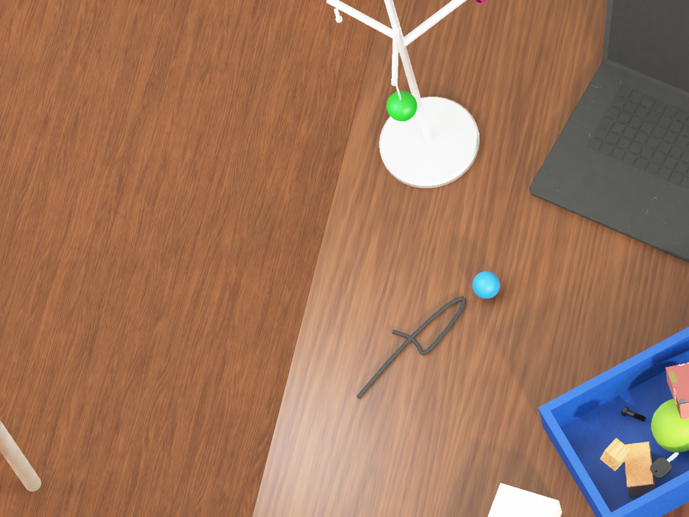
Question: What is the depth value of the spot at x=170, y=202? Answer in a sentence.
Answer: The spot at x=170, y=202 appears at a camera distance of 5.31 m.

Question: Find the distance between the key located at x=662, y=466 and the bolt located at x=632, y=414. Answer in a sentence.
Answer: The key located at x=662, y=466 and the bolt located at x=632, y=414 are 0.11 m apart.

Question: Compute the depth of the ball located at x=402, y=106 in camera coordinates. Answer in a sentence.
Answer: The range from the camera to the ball located at x=402, y=106 is 4.25 m.

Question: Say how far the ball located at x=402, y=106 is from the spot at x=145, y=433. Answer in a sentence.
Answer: A straight line from the ball located at x=402, y=106 to the spot at x=145, y=433 would be 1.09 m long.

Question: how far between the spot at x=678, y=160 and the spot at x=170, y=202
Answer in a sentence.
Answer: Measured in 3D, the distance from the spot at x=678, y=160 to the spot at x=170, y=202 is 1.15 m.

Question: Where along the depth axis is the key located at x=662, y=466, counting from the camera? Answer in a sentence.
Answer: From the viewpoint of this photo, the key located at x=662, y=466 is 4.23 m away.

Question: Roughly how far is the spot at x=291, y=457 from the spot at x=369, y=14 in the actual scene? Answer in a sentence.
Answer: Between the spot at x=291, y=457 and the spot at x=369, y=14, the distance is 1.26 m.

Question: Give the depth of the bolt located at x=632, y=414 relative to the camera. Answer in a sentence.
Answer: From the lens, the bolt located at x=632, y=414 is about 4.31 m away.

